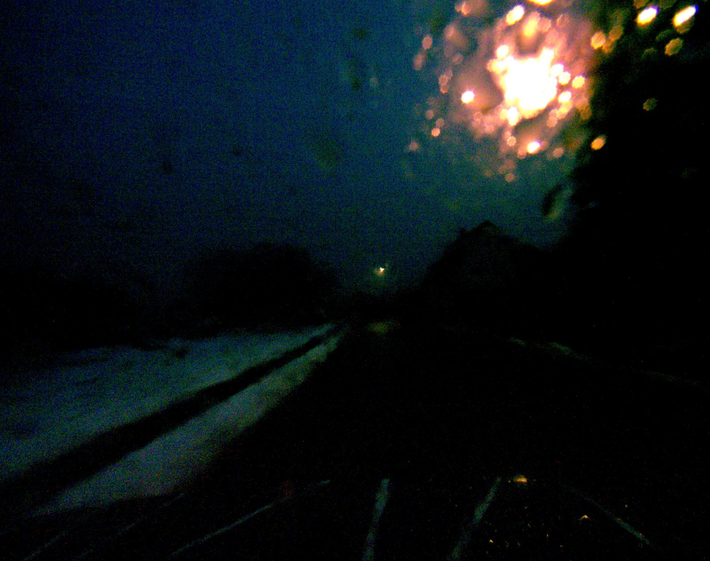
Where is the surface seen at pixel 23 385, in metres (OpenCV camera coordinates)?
(-11.02, 3.52, 11.56)

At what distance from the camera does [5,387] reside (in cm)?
1141

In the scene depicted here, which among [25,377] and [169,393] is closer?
[169,393]

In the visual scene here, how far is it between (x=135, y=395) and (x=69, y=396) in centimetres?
213

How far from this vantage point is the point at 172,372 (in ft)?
30.2

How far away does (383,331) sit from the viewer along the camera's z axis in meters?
23.4

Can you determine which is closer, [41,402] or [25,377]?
[41,402]

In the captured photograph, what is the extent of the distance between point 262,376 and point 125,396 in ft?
8.48

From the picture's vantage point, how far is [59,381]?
11.3 metres

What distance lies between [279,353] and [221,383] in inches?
172

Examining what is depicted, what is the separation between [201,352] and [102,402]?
9918mm

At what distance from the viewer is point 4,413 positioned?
255 inches

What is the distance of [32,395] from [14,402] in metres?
0.79

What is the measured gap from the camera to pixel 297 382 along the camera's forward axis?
7079 mm

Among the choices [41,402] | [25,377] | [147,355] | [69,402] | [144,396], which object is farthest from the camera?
[147,355]

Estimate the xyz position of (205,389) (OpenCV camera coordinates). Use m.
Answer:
(-2.98, 2.12, 6.48)

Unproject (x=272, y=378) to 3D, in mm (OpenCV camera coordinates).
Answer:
(-2037, 2285, 7710)

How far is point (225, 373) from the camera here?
7.87 meters

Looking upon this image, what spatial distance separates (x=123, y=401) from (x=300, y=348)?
7512 millimetres

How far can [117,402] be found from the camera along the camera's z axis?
5916 mm

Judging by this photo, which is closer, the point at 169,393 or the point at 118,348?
the point at 169,393

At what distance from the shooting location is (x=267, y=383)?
7015 mm

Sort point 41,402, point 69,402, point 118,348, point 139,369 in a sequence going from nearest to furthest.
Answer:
point 69,402 < point 41,402 < point 139,369 < point 118,348
